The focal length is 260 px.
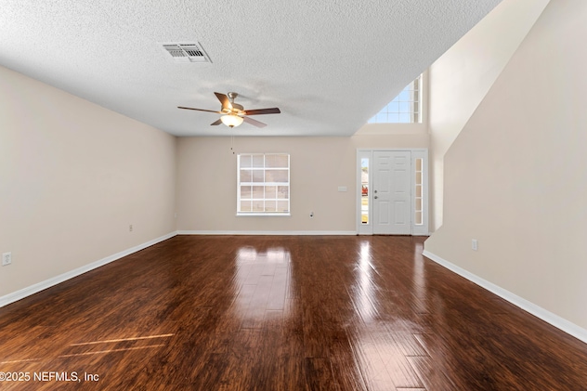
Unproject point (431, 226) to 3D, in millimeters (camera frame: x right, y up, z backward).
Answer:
(3223, -719, -6059)

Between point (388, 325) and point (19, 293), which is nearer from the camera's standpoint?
point (388, 325)

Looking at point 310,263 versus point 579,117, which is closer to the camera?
point 579,117

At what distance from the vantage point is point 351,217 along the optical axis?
6146 mm

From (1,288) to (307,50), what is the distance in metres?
3.67

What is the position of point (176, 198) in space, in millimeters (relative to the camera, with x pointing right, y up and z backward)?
(-2810, -69, -6212)

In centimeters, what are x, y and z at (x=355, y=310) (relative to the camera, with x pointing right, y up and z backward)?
(56, -105, -236)

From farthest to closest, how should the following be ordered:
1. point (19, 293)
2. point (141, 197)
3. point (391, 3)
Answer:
1. point (141, 197)
2. point (19, 293)
3. point (391, 3)

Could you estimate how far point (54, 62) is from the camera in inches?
97.6

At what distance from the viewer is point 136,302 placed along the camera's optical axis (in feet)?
8.37

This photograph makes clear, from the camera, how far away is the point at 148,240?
5064mm

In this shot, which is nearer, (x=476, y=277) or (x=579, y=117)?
(x=579, y=117)

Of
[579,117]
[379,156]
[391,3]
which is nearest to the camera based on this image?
[391,3]

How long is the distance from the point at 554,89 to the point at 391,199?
13.2 feet

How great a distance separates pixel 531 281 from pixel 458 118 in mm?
3695

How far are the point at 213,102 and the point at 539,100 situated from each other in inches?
142

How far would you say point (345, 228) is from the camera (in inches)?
242

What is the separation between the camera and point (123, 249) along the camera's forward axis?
4353 mm

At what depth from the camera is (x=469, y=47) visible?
171 inches

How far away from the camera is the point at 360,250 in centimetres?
471

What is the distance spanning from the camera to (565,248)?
6.87ft

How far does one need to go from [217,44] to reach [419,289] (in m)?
3.15

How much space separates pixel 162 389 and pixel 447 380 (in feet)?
5.27
